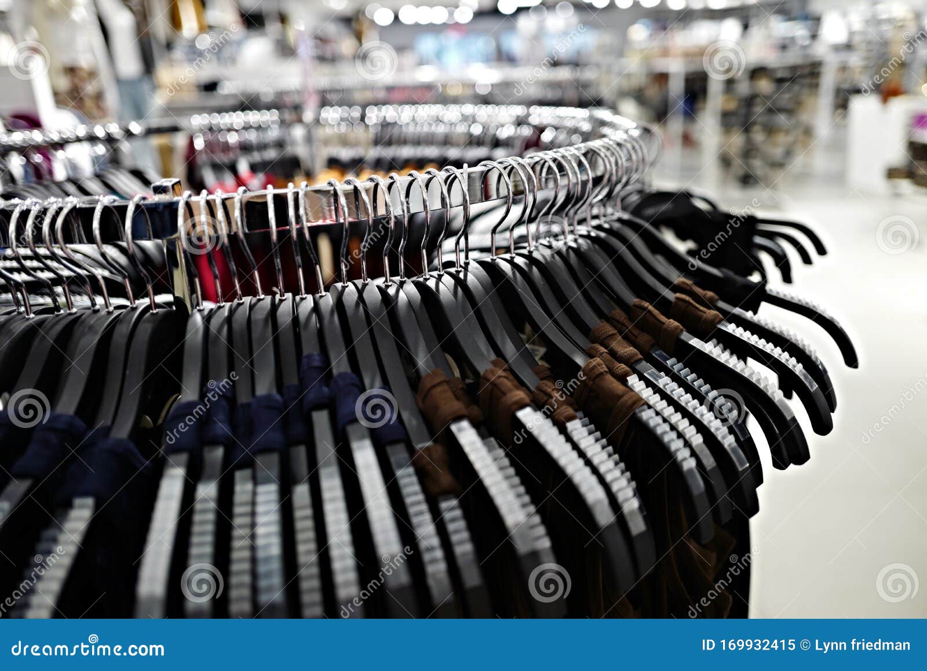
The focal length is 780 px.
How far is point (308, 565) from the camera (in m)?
0.38
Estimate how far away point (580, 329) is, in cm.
53.6
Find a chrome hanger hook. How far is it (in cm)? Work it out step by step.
Pixel: (295, 238)
Edges: (288, 184), (302, 297)
Apparent span = sqrt((302 - 288)**2 + (297 - 184)**2) = 114 px
True span ~ 7.1 cm
Depth = focal length * true span / apparent span = 780 * 7.1 / 114 = 48.6 cm
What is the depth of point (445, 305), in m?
0.51
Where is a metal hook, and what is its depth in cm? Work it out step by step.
Pixel: (132, 247)
Edges: (134, 197), (151, 311)
Apparent span = sqrt((151 - 134)**2 + (311 - 197)**2) = 115 px
True span ~ 6.9 cm
Depth = focal length * true span / apparent span = 780 * 6.9 / 115 = 46.8 cm
